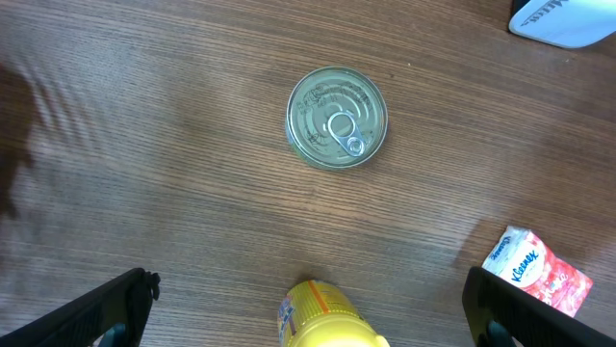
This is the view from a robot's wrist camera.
Along the gripper's pointing direction, would the yellow bottle at [327, 323] lie beyond a 20 mm advance? yes
Vertical offset of the yellow bottle at [327, 323] w.r.t. gripper axis, gripper frame. (in mm) 75 mm down.
Forward gap along the gripper's axis between gripper tips and the round tin can at [337, 119], in mm? 154 mm.
How much approach distance remains between the fingertips and the scanner at [568, 20], in mm? Roughly 224 mm.
Sideways, where's the yellow bottle at [327, 323] compared to the fingertips, in mm? It comes to 11 mm right.
What direction, left or right, puts the gripper in line with the round tin can at [337, 119]? Looks like right.
In the gripper frame, how far must I translate up or down so I'm aligned with the round tin can at [337, 119], in mm? It's 7 mm up.
